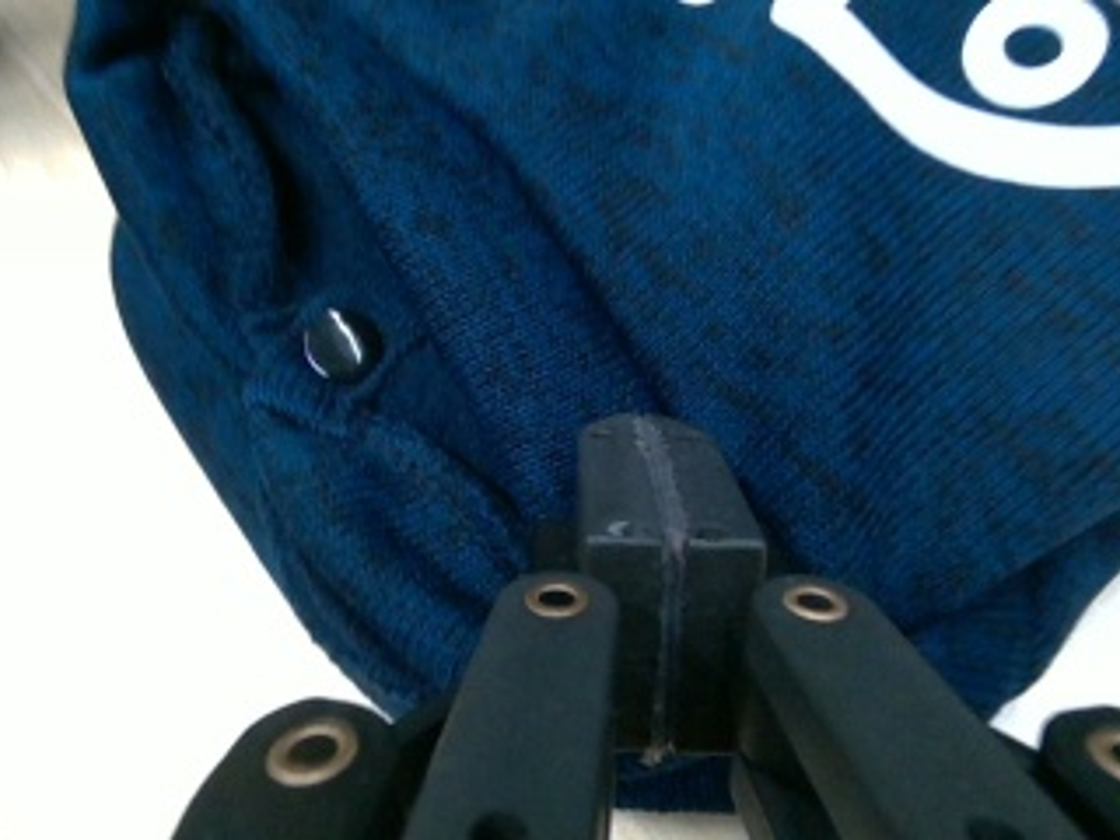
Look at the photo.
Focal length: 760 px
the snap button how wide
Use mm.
around 13 millimeters
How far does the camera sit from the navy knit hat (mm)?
around 99 millimeters
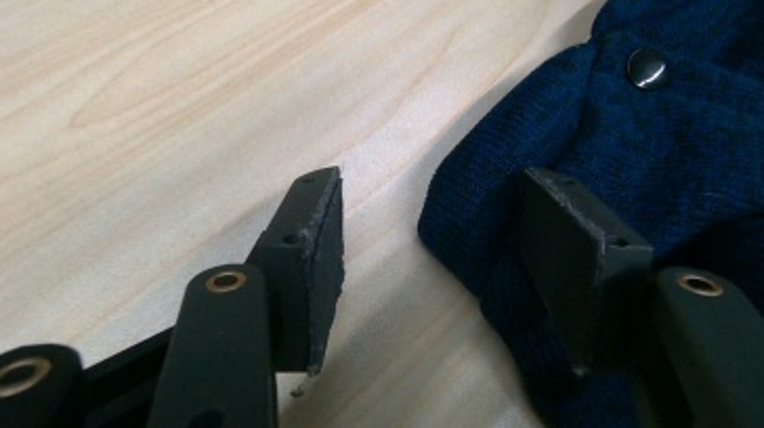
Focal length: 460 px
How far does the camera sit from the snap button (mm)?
around 127 millimeters
